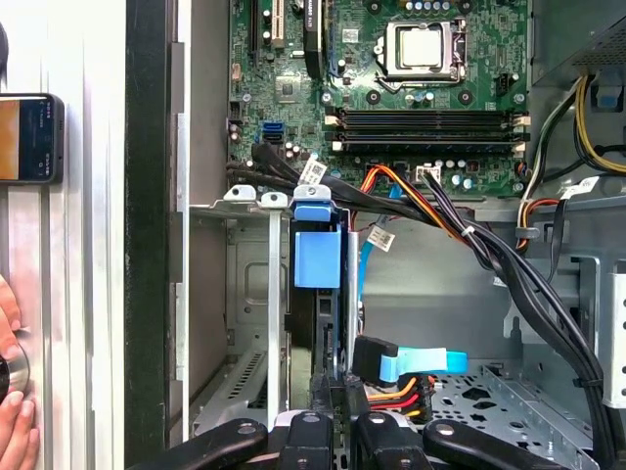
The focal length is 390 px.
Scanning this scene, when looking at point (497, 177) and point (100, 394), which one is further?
point (100, 394)

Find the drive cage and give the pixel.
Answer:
(245, 294)

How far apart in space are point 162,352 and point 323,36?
22.0 centimetres

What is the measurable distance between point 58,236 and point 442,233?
13.54 inches

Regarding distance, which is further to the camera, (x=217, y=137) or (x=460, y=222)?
(x=217, y=137)

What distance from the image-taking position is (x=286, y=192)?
26.6 cm

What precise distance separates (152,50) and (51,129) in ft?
0.759

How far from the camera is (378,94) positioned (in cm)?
31.6

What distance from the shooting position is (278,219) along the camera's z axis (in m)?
0.184

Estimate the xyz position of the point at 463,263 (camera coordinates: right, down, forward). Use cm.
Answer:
(12.9, 2.1, 33.3)

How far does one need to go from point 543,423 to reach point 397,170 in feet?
0.604

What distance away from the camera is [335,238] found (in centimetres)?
18.1

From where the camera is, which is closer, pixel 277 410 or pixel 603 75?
pixel 277 410

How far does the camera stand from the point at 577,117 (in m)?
0.289

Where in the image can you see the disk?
(318, 260)

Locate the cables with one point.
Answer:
(411, 361)

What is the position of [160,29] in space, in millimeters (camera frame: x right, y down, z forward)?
(-66, -90, 165)

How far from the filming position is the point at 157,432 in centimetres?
16.8

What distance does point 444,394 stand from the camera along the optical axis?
0.939 feet

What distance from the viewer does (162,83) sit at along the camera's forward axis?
0.165 meters
